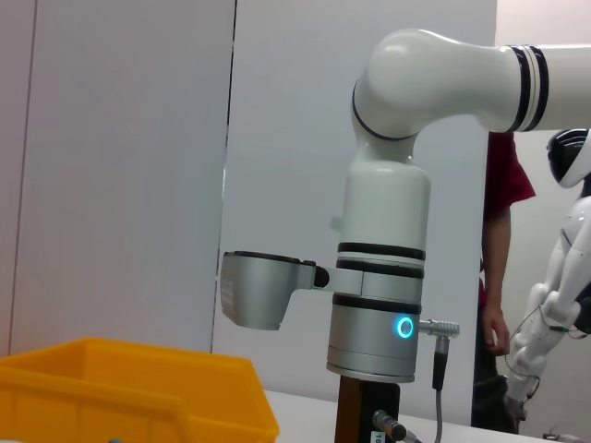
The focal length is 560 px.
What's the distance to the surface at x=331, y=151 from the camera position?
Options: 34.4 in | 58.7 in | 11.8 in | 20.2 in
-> 34.4 in
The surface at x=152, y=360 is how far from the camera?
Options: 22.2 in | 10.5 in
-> 22.2 in
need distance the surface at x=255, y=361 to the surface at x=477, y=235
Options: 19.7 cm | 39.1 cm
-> 39.1 cm
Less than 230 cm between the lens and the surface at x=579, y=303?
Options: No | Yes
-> Yes
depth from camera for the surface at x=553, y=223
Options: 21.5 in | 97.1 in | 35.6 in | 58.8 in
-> 97.1 in
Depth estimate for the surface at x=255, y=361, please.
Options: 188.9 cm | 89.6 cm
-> 89.6 cm
